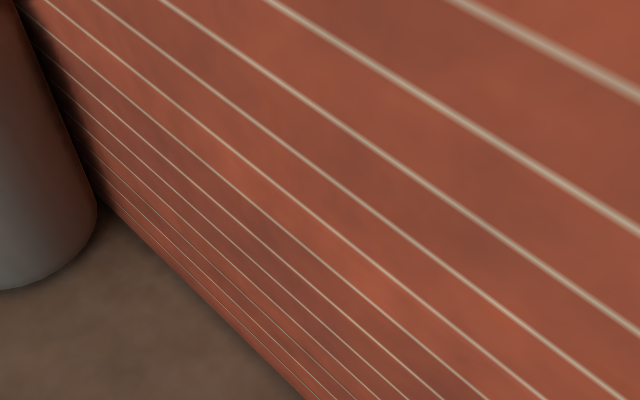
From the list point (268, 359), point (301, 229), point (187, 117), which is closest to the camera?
point (301, 229)

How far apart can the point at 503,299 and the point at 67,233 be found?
0.971 meters

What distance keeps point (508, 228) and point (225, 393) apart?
810 millimetres

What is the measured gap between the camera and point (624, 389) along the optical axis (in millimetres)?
384

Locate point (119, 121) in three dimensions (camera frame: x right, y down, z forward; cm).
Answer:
(-33.6, -13.2, 83.2)

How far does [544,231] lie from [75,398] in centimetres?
96.5

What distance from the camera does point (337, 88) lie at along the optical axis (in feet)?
1.357

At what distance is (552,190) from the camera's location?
1.070 feet

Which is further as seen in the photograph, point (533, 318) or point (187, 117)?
point (187, 117)

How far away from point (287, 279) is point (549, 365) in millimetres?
383

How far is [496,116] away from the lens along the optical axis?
323mm

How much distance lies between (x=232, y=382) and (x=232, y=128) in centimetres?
64.5

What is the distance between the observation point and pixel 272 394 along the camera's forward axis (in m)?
1.017

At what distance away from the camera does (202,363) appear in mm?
1040

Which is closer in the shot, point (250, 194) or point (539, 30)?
point (539, 30)

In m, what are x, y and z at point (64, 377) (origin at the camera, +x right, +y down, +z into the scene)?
(-0.512, 0.356, 0.995)

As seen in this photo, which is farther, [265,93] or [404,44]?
[265,93]

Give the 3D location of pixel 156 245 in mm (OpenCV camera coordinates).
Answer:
(-376, 105, 1141)

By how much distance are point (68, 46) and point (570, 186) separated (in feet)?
2.547

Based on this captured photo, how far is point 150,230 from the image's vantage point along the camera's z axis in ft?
3.612

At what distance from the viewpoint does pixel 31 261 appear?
1.046 meters

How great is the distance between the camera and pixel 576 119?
288 millimetres

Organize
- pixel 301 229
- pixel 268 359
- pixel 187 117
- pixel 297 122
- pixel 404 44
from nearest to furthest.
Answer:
pixel 404 44 < pixel 297 122 < pixel 301 229 < pixel 187 117 < pixel 268 359
